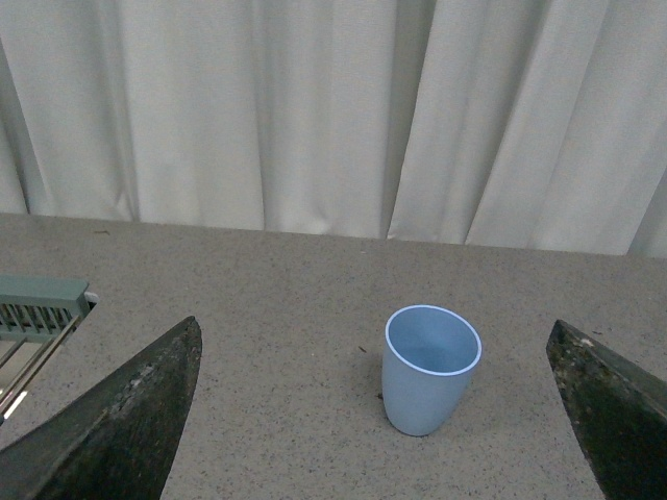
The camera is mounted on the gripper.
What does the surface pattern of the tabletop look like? It is grey-brown with fine, dark speckles all over.
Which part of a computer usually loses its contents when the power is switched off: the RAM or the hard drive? The RAM
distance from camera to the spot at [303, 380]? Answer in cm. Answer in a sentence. The camera is 42.8cm from the spot at [303, 380].
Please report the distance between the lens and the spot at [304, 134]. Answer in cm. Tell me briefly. Approximately 58.3cm.
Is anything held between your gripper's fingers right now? No, nothing
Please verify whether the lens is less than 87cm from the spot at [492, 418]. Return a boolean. true
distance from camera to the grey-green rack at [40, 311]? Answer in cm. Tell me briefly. Approximately 47.9cm.
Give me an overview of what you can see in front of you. A plain, pale blue cup stands on a speckled grey-brown surface, with a pale curtain hanging behind it. At the left edge is part of a grey-green slotted object with light-coloured rails. Two dark gripper fingers reach in from the lower left and lower right.
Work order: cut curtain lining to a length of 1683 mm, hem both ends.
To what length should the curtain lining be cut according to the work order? The curtain lining should be cut to 1683 mm.
